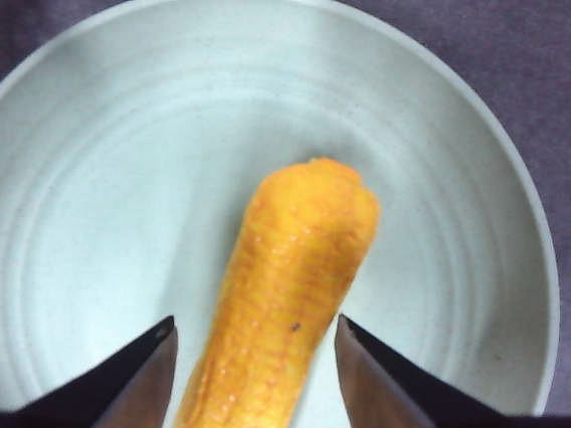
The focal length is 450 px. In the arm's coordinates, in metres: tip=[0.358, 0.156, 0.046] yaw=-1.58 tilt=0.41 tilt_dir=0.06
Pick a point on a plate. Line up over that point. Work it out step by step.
Plate: at (96, 185)
Spot straight below the gripper: (257, 327)
Gap right in the image ≈ -0.058 m
Gap up in the image ≈ 0.046 m
Image right, in the arm's axes = (cos(yaw), sin(yaw)) = (cos(-1.58), sin(-1.58)) = (-0.009, -1.000)
Image up, in the arm's axes = (-sin(yaw), cos(yaw)) = (1.000, -0.009)
Move = gap right × image right + gap up × image up = -0.058 × (-0.009, -1.000) + 0.046 × (1.000, -0.009) = (0.047, 0.058) m
New position = tip + move = (0.358, 0.156) + (0.047, 0.058) = (0.405, 0.214) m
Distance to move = √(0.047² + 0.058²) = 0.075 m
Lined up before moving (within 0.02 m)? 0.075 ≥ 0.02, so no
